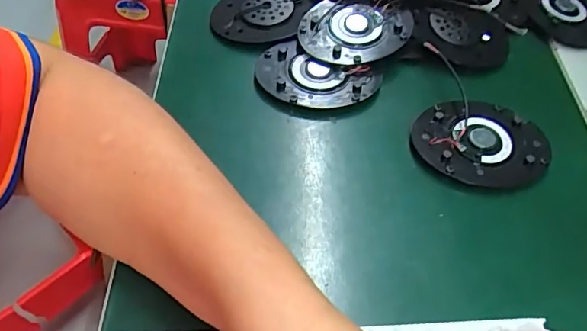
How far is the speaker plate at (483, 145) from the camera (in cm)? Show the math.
Opposite edges: (413, 123), (550, 162)
Real size ≈ 9.2 cm
Size in the image = √((550 - 413)² + (162 - 123)²) = 142 px
Focal length ≈ 490 px
Depth = focal length · real size / size in the image = 490 · 9.2 / 142 = 31.7 cm
